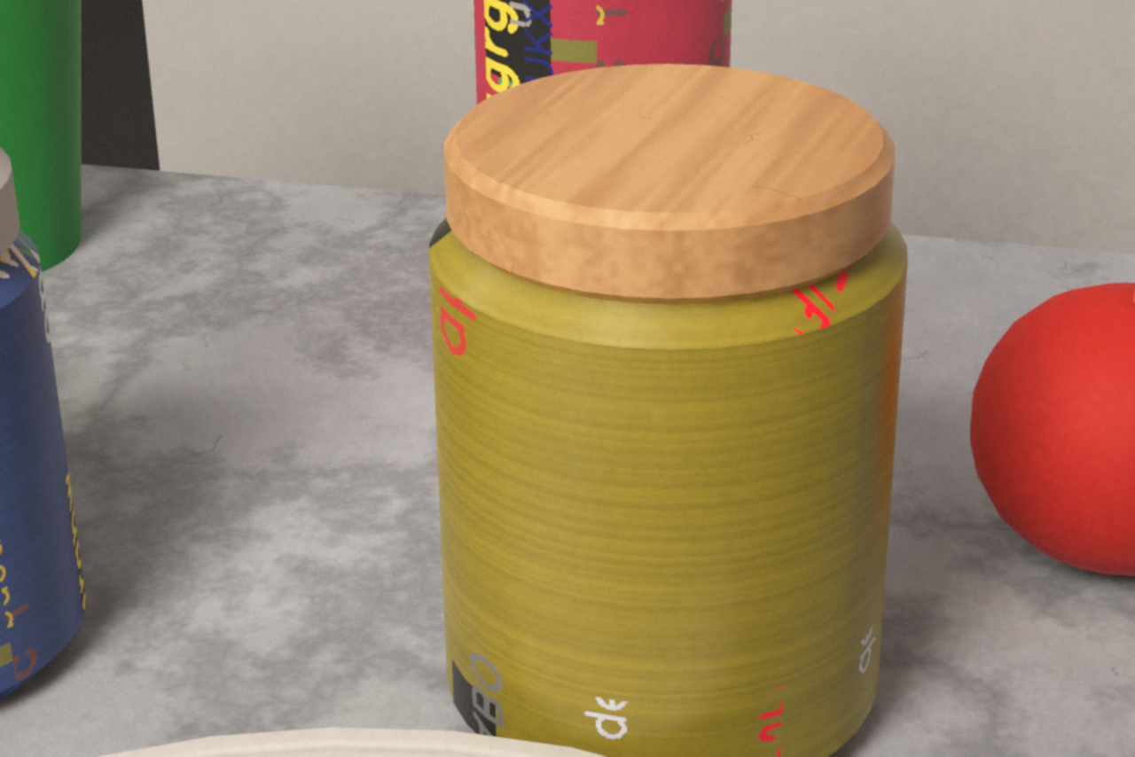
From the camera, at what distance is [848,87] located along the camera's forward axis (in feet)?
2.954

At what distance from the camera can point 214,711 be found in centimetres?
38.4

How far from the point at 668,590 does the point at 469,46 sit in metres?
0.633

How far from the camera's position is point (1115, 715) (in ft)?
1.247

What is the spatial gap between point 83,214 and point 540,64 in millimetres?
164

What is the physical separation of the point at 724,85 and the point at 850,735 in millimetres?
116

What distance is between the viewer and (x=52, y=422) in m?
0.380

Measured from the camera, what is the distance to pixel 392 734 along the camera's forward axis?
0.351 m

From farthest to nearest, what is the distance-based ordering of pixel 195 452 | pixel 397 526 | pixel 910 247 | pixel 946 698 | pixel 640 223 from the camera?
1. pixel 910 247
2. pixel 195 452
3. pixel 397 526
4. pixel 946 698
5. pixel 640 223

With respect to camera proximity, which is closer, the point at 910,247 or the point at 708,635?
the point at 708,635

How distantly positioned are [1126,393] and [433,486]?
0.499 feet

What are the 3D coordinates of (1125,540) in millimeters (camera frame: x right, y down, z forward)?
(107, 31, 398)

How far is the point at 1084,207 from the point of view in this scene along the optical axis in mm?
899

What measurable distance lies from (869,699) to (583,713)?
0.057 metres

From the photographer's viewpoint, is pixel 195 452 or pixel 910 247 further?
pixel 910 247

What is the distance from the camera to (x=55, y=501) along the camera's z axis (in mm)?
383

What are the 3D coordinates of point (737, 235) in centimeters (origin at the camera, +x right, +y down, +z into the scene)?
(2.5, -2.1, 30.8)

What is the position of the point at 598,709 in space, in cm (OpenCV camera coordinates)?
(0.5, 5.5, 34.4)

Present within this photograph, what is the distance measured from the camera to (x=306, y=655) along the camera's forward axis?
40.0 cm

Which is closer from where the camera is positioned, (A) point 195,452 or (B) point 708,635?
(B) point 708,635

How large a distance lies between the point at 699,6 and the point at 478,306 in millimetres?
205

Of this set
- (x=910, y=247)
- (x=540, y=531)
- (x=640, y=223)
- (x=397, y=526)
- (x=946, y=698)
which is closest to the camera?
(x=640, y=223)

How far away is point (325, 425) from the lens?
48.4cm
